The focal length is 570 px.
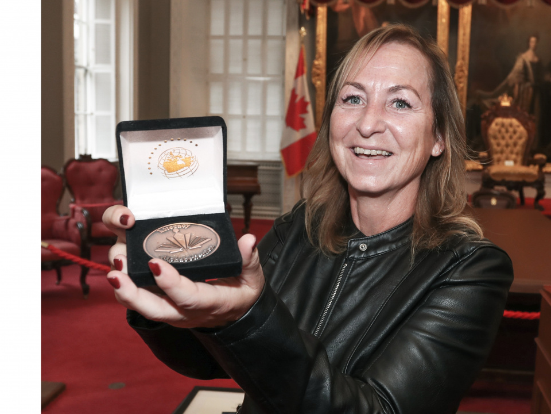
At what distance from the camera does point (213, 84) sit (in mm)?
10532

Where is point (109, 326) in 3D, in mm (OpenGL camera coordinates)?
(-1342, -964, -4691)

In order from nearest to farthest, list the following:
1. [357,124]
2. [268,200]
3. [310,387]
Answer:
[310,387], [357,124], [268,200]

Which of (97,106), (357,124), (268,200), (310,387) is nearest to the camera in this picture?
(310,387)

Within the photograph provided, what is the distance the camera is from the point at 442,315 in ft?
3.49

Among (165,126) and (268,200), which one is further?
(268,200)

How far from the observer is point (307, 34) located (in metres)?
10.1

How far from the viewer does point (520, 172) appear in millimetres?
8875

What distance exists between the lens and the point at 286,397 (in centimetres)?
89

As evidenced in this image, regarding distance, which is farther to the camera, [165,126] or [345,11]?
[345,11]

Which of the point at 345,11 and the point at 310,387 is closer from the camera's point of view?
the point at 310,387

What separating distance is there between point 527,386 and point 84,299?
3.89m

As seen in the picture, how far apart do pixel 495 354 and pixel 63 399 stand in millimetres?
2568

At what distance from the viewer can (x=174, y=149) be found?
3.37ft

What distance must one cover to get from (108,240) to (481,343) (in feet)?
18.1

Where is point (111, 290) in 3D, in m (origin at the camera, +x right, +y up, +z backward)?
(-1.61, -0.82, -5.67)

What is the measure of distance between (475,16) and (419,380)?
33.3 ft

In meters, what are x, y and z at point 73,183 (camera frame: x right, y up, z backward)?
(-2.17, 0.26, -6.25)

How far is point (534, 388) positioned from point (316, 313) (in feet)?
5.06

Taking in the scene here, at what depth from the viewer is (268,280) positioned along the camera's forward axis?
4.77 feet

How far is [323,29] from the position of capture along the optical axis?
1003 cm

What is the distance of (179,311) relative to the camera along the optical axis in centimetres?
80

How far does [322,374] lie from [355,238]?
52 centimetres
